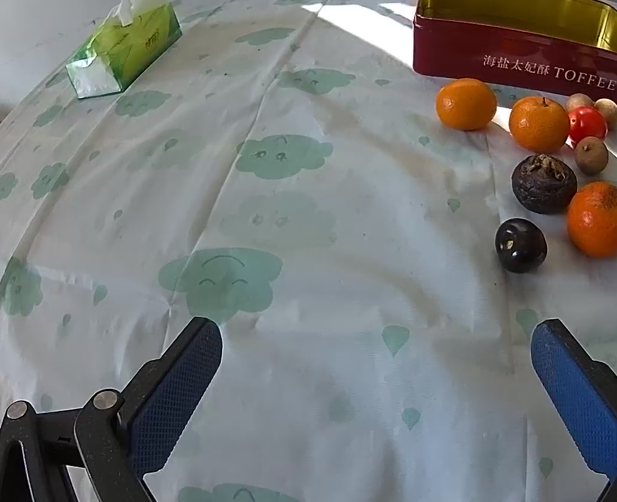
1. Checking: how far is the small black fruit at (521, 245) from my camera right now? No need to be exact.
Measured from the camera, the small black fruit at (521, 245) is 149 mm away.
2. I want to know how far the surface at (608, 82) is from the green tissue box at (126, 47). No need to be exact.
The Euclidean distance from the surface at (608, 82) to the green tissue box at (126, 47) measures 479 mm.
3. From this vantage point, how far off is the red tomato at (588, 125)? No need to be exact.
The camera sees the red tomato at (588, 125) at a depth of 180 mm.
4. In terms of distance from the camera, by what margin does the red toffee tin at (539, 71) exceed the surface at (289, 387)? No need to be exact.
Compared with the surface at (289, 387), the red toffee tin at (539, 71) is farther from the lens by 70 mm.
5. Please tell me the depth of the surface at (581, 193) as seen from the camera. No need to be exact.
The camera's distance to the surface at (581, 193) comes out to 149 mm.
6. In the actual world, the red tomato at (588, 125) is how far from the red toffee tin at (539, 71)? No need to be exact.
The distance of the red tomato at (588, 125) from the red toffee tin at (539, 71) is about 75 mm.
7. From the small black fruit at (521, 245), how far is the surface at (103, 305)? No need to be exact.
The 3D distance between the small black fruit at (521, 245) and the surface at (103, 305) comes to 229 mm.
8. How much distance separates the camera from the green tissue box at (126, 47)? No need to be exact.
From the viewpoint of this photo, the green tissue box at (126, 47) is 330 mm away.
